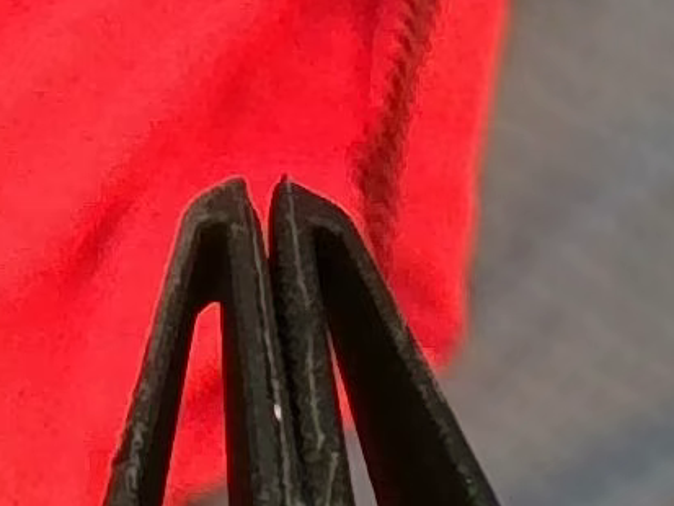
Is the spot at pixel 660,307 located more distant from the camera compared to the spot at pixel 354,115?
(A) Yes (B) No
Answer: A
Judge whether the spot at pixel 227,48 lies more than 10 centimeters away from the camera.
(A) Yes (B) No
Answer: A
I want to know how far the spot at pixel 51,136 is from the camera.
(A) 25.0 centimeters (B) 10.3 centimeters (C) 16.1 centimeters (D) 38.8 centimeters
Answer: C
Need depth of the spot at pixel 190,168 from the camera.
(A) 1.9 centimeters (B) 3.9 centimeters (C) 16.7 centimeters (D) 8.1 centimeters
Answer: C
